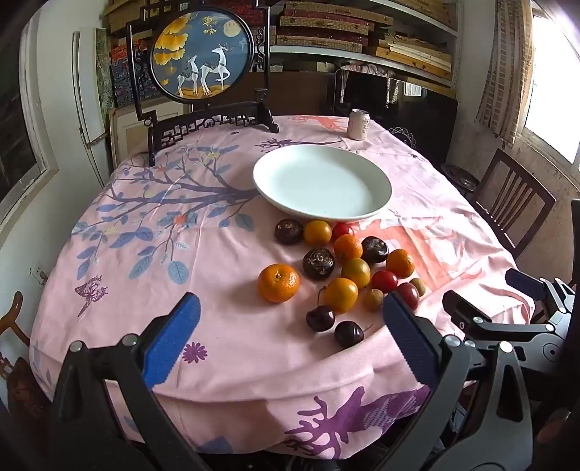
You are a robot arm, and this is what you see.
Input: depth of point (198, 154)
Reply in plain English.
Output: From where the picture was taken, point (198, 154) is about 50.5 centimeters away.
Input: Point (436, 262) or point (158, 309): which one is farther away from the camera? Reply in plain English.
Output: Between point (158, 309) and point (436, 262), the one that lies farther from the camera is point (436, 262).
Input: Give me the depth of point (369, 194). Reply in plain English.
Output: The distance between the lens and point (369, 194) is 39.5 centimeters.
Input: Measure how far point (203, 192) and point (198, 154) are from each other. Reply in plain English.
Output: The segment joining point (203, 192) and point (198, 154) has a length of 17.6 centimeters.
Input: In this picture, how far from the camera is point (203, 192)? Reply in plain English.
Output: The depth at point (203, 192) is 39.3 centimeters.
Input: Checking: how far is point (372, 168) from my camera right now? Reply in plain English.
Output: Point (372, 168) sits 42.8 centimeters from the camera.
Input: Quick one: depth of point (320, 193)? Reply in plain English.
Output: The distance from the camera to point (320, 193) comes out to 38.9 centimeters.
